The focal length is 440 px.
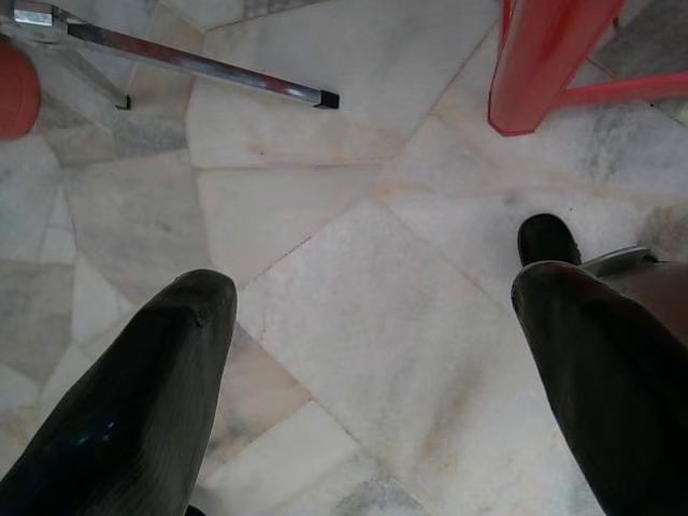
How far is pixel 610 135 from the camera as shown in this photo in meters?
0.560

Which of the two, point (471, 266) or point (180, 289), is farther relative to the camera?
point (471, 266)

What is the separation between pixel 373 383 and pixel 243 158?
1.353 feet

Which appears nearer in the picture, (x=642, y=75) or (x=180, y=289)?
(x=180, y=289)

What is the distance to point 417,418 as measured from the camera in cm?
65.5

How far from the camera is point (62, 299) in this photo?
86.8cm

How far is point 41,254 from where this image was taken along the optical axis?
0.876 m

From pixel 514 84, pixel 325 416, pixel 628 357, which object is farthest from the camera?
pixel 325 416

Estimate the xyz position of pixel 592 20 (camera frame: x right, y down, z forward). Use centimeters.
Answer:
(16.5, -16.1, 29.2)

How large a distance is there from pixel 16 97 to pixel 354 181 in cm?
66.1

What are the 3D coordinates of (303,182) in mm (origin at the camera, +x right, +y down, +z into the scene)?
(-70, -119, 675)

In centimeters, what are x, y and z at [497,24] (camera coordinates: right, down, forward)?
(20.1, -31.7, 58.3)

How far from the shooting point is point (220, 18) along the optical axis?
690 millimetres

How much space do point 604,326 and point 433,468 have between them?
0.666 m

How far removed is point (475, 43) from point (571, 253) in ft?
1.017

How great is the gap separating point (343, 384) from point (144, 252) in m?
0.430

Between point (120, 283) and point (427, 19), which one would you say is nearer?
point (427, 19)

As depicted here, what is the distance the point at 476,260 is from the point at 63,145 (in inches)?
31.07

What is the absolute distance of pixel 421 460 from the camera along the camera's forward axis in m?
0.659

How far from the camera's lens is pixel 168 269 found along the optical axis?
2.528 ft

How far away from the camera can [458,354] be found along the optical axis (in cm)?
63.0

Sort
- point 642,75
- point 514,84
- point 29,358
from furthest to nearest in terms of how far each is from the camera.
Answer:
point 29,358
point 642,75
point 514,84

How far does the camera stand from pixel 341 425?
0.692 metres
